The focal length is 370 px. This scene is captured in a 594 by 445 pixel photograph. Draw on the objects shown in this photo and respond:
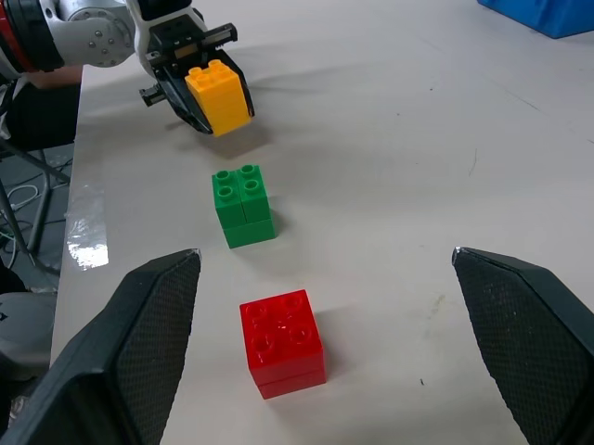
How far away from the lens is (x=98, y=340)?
2.37 inches

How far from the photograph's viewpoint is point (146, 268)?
0.08 metres

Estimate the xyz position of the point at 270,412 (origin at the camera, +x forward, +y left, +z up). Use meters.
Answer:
(0.159, 0.010, -0.084)

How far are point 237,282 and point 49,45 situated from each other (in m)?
0.26

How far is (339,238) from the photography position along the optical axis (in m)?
0.22

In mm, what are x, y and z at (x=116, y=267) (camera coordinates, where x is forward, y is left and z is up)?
(226, 110, -29)

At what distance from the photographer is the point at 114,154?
0.31 metres

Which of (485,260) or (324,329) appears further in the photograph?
(324,329)

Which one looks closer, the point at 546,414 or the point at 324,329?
the point at 546,414

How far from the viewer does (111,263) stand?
22.9 cm

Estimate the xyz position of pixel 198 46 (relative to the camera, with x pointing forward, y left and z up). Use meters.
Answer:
(0.278, 0.073, 0.135)

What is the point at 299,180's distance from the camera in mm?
260

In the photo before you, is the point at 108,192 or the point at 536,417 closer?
the point at 536,417

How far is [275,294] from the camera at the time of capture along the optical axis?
0.20 m

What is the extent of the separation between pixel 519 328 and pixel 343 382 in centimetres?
10.7

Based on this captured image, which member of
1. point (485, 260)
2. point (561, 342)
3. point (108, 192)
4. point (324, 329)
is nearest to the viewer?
point (561, 342)

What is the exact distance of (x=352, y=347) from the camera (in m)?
0.17

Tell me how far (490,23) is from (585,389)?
469 millimetres

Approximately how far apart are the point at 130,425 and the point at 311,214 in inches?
7.27

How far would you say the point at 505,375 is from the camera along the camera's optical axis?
0.257 feet

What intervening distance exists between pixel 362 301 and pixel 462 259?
9.9cm

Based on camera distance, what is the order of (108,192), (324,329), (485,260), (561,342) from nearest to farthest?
(561,342), (485,260), (324,329), (108,192)

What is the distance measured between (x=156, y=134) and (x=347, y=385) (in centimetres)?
26.6
